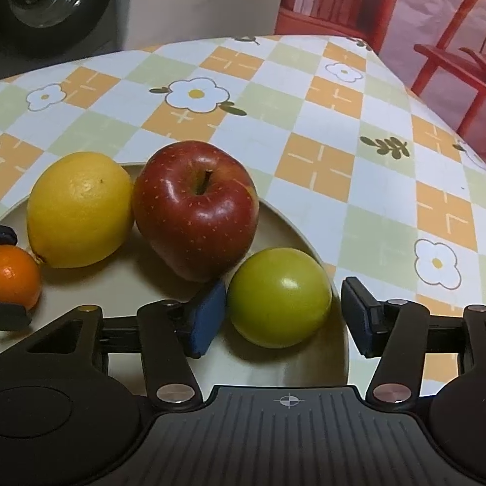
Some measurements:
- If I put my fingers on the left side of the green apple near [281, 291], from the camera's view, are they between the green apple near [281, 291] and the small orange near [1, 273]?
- Yes
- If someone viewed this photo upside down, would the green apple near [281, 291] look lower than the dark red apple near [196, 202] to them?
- No
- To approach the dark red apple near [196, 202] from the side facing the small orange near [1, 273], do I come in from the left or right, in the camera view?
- Left
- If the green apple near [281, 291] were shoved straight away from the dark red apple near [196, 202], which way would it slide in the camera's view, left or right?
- Right
